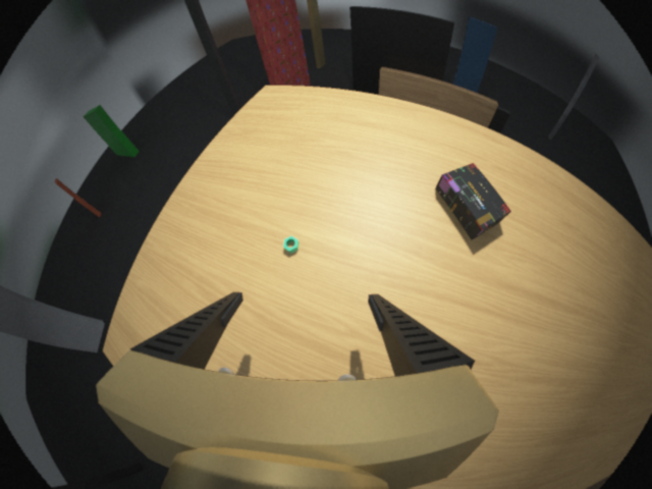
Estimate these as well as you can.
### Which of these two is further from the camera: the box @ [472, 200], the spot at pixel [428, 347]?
the box @ [472, 200]

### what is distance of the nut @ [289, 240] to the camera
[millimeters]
approx. 209 millimeters

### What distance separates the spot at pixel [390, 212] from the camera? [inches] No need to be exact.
approx. 8 inches

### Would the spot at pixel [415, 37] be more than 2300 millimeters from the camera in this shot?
no

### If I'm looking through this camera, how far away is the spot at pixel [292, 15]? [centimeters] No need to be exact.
approx. 118 centimeters

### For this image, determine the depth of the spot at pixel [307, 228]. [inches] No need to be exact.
approx. 8 inches

